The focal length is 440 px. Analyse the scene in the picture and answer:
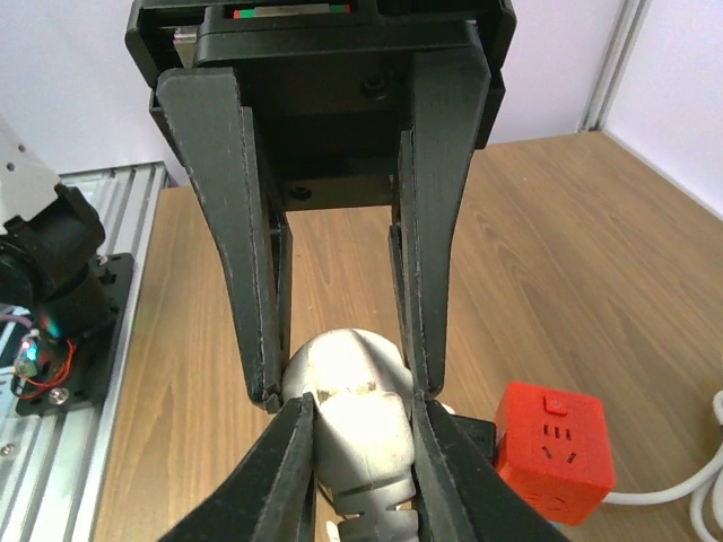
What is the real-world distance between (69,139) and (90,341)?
36.4 cm

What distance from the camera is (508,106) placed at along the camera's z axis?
726 mm

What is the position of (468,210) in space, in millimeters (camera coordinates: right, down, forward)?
(137, -81, 578)

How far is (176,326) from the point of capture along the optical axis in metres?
0.447

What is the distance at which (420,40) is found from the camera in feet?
0.348

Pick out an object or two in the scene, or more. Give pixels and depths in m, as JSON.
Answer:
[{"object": "red cube socket", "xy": [556, 452], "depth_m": 0.253}, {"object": "plug", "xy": [350, 435], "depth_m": 0.084}]

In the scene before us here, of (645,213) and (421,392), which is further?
(645,213)

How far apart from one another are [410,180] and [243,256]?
4.2 cm

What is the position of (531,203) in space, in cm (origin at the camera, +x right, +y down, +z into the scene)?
(22.3, -9.2, 58.5)

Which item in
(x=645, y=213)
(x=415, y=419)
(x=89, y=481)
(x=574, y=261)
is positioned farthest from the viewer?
(x=645, y=213)

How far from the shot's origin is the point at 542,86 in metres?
0.716

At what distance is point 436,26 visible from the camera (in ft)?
0.355

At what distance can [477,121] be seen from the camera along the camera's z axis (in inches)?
4.11

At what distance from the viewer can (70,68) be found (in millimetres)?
564

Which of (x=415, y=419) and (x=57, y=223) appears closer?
(x=415, y=419)

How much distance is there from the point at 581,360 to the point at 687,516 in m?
0.135

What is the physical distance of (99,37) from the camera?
1.792 ft

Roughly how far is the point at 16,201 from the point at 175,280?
0.194 m
